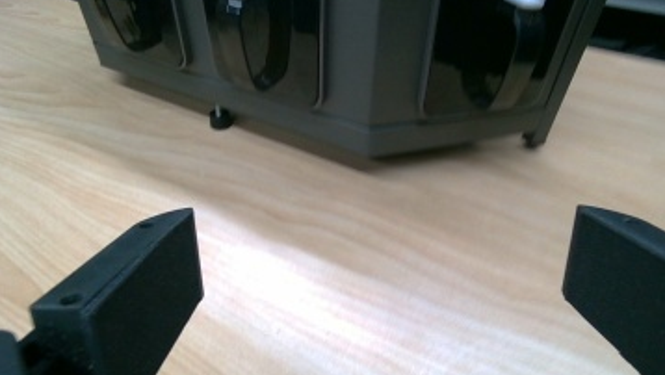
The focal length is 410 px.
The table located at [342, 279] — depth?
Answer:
I'd estimate 18.0 cm.
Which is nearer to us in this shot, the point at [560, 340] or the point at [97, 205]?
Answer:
That would be the point at [560, 340].
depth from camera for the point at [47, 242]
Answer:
Somewhere near 19.9 cm.
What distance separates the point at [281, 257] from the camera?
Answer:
About 19.0 cm.
